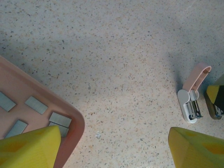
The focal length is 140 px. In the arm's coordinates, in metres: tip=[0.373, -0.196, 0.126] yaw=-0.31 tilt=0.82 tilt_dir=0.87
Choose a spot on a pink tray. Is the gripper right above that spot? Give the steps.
Pink tray: at (75, 127)
Spot straight below the gripper: (84, 127)
Error right in the picture ≈ -0.014 m
Error up in the picture ≈ 0.000 m
Picture right, in the arm's axes = (cos(yaw), sin(yaw)) = (cos(-0.31), sin(-0.31)) = (0.952, -0.305)
Picture up, in the arm's axes = (-sin(yaw), cos(yaw)) = (0.305, 0.952)
Move = error right × picture right + error up × picture up = -0.014 × (0.952, -0.305) + 0.000 × (0.305, 0.952) = (-0.013, 0.004) m
Target = tip + move = (0.373, -0.196) + (-0.013, 0.004) = (0.360, -0.192) m
Length of the move = √((-0.013)² + 0.004²) = 0.014 m
Lined up (within 0.02 m)? 0.014 < 0.02, so yes
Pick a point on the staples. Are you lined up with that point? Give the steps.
Staples: at (36, 105)
Spot straight below the gripper: (84, 127)
Error right in the picture ≈ -0.066 m
Error up in the picture ≈ 0.028 m
Picture right, in the arm's axes = (cos(yaw), sin(yaw)) = (cos(-0.31), sin(-0.31)) = (0.952, -0.305)
Picture up, in the arm's axes = (-sin(yaw), cos(yaw)) = (0.305, 0.952)
Move = error right × picture right + error up × picture up = -0.066 × (0.952, -0.305) + 0.028 × (0.305, 0.952) = (-0.054, 0.047) m
Target = tip + move = (0.373, -0.196) + (-0.054, 0.047) = (0.319, -0.149) m
Length of the move = √((-0.054)² + 0.047²) = 0.072 m
Lined up (within 0.02 m)? 0.072 ≥ 0.02, so no
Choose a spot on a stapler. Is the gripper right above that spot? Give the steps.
Stapler: at (184, 101)
Spot straight below the gripper: (84, 127)
Error right in the picture ≈ 0.180 m
Error up in the picture ≈ 0.044 m
Picture right, in the arm's axes = (cos(yaw), sin(yaw)) = (cos(-0.31), sin(-0.31)) = (0.952, -0.305)
Picture up, in the arm's axes = (-sin(yaw), cos(yaw)) = (0.305, 0.952)
Move = error right × picture right + error up × picture up = 0.180 × (0.952, -0.305) + 0.044 × (0.305, 0.952) = (0.185, -0.013) m
Target = tip + move = (0.373, -0.196) + (0.185, -0.013) = (0.558, -0.209) m
Length of the move = √(0.185² + (-0.013)²) = 0.185 m
Lined up (within 0.02 m)? 0.185 ≥ 0.02, so no
